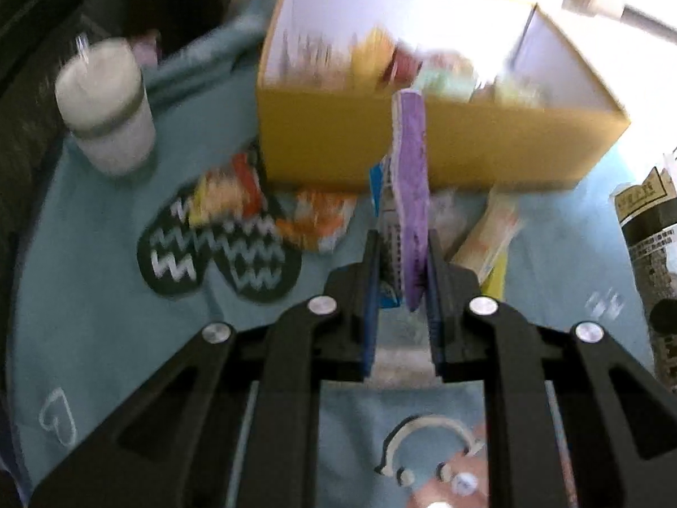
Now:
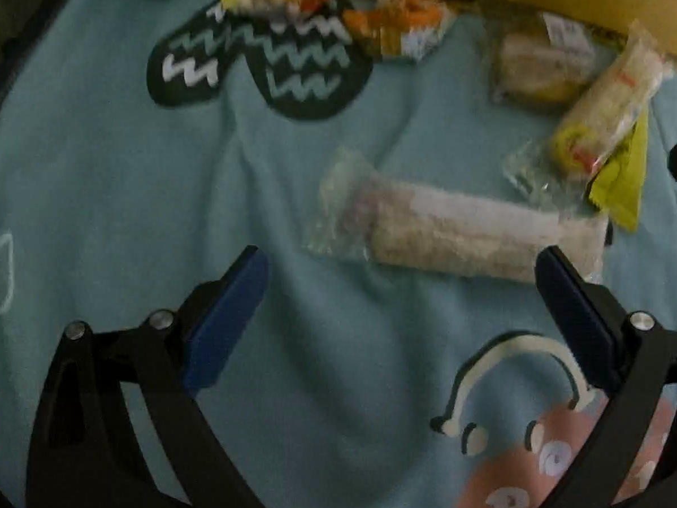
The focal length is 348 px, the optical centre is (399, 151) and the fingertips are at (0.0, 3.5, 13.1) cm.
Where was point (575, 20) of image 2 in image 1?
[449, 188]
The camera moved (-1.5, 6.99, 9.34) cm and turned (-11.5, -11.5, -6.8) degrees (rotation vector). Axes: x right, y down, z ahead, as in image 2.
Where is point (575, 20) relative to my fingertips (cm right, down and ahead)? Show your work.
Match in image 1: (449, 188)
Lens distortion: too large to triangulate
Depth ≈ 20.5 cm
Right of the camera ≈ 12.1 cm
Down from the camera ≈ -9.0 cm
From the fingertips = (right, down, depth) − fingertips = (12.1, -9.0, 20.5) − (0.0, 3.5, 13.1) = (12.1, -12.5, 7.4) cm
If I closed now, would that point be between the fingertips? no
